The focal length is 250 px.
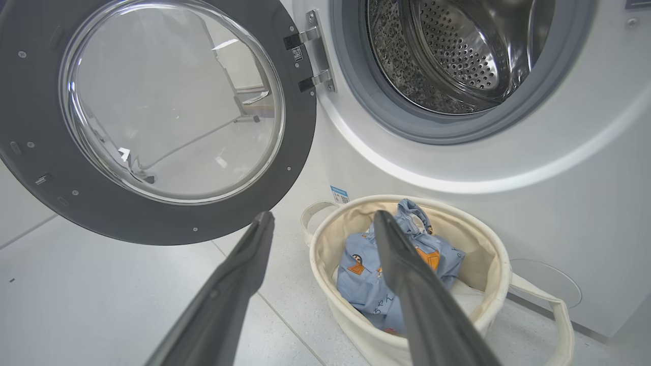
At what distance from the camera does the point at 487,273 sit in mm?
351

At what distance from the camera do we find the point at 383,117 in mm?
440

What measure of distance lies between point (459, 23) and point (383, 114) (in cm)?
31.2

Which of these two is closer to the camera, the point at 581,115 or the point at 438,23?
the point at 581,115

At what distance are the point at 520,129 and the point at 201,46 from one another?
436 mm

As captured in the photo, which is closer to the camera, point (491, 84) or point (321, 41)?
point (321, 41)

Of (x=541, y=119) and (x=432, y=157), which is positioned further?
(x=432, y=157)

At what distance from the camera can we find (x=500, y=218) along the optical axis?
36.2cm

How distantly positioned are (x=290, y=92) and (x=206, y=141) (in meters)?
0.17

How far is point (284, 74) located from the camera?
42.3 cm

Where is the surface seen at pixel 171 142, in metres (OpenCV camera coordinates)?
(-0.226, -0.061, 0.370)

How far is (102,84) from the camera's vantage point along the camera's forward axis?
1.010ft

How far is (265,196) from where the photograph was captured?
0.49 m

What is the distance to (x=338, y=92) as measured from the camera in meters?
0.49

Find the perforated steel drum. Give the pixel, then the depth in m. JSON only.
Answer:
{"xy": [447, 50], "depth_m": 0.576}

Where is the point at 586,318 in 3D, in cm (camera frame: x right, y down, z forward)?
(39.2, 20.1, 34.6)

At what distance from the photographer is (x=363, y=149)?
51.8cm

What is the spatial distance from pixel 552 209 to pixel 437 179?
0.16 metres
